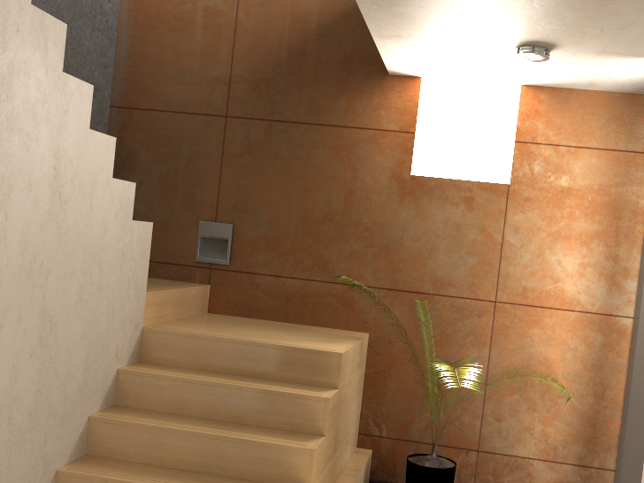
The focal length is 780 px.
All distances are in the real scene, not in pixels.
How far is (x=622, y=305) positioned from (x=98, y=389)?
117 inches

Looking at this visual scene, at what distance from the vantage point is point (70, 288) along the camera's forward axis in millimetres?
3294

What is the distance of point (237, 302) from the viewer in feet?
16.4

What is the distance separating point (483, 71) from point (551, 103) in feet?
1.67

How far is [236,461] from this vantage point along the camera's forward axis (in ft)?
11.3

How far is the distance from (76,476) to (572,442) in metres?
2.85

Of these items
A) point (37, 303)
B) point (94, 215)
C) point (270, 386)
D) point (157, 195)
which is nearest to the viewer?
point (37, 303)

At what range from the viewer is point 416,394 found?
15.7ft

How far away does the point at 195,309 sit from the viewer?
15.8 ft

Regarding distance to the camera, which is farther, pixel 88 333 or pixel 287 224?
pixel 287 224

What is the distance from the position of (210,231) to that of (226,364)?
128 cm

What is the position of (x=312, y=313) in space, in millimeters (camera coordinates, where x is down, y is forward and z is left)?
(452, 4913, 57)

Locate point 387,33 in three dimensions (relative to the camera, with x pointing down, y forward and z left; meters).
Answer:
(-1.03, 3.92, -0.33)

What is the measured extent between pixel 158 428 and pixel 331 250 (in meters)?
1.78

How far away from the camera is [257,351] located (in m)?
3.94

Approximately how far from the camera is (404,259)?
189 inches

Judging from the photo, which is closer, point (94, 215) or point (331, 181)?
point (94, 215)

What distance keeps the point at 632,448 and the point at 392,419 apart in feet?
5.08

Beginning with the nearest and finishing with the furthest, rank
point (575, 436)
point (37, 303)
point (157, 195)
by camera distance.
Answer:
1. point (37, 303)
2. point (575, 436)
3. point (157, 195)

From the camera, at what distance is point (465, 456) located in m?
4.72

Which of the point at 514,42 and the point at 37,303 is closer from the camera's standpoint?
the point at 37,303

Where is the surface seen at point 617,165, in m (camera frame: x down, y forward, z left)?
(-0.45, 4.58, -1.75)

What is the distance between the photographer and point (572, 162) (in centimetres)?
463
